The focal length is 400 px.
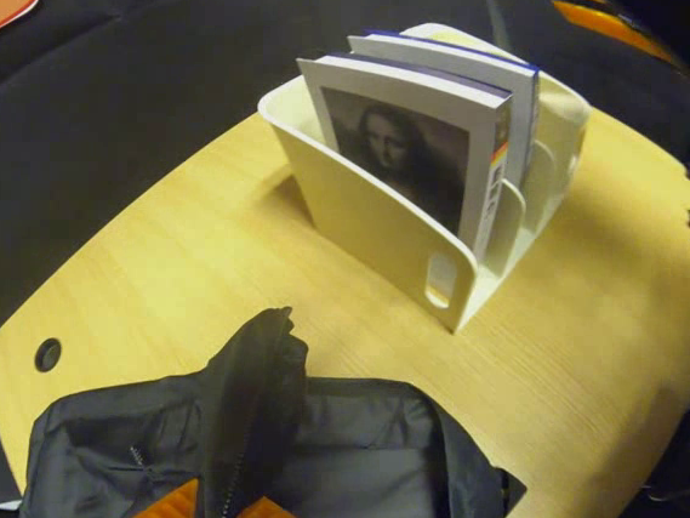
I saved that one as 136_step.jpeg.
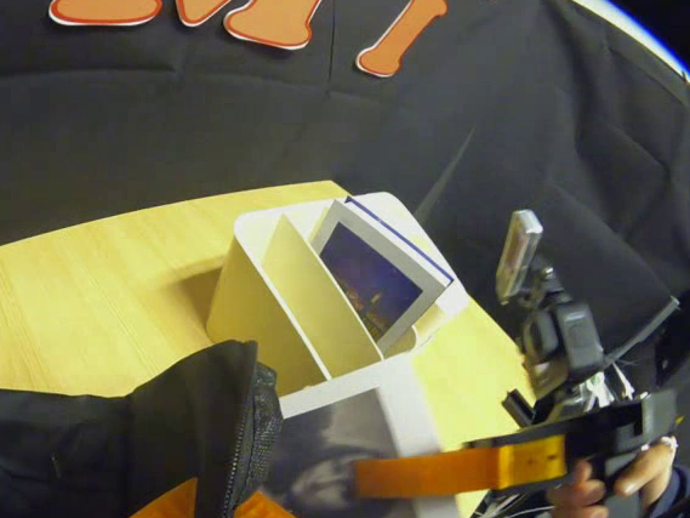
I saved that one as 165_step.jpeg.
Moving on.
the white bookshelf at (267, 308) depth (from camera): 40.8 cm
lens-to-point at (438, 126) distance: 105.7 cm
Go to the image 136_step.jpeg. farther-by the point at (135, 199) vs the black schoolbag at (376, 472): 31.0 cm
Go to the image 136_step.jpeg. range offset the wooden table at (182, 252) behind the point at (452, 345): 10.6 cm
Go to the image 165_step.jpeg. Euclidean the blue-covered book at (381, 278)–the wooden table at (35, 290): 46.7 cm
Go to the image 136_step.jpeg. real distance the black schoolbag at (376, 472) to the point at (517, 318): 24.5 cm
